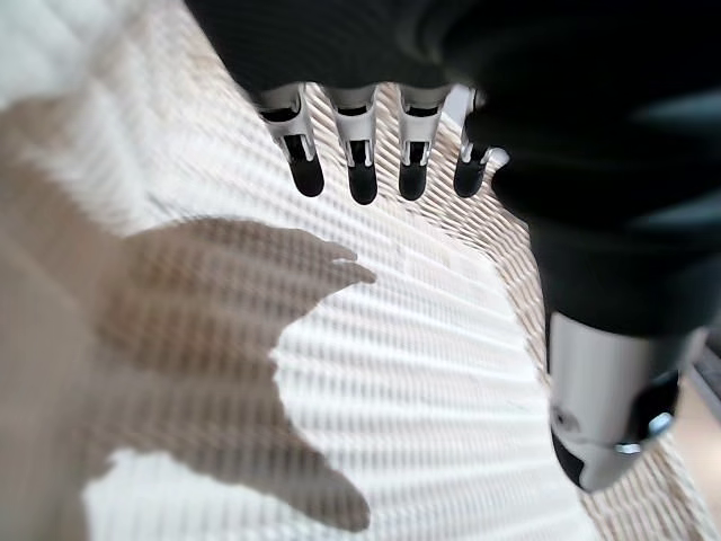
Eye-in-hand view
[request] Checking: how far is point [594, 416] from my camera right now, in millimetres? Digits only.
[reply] 71
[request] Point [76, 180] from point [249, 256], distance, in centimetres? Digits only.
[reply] 6.2
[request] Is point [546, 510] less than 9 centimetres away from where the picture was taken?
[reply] no
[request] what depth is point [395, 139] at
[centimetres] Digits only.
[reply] 23.1
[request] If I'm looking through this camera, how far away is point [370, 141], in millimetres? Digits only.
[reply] 128
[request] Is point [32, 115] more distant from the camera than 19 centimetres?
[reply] no
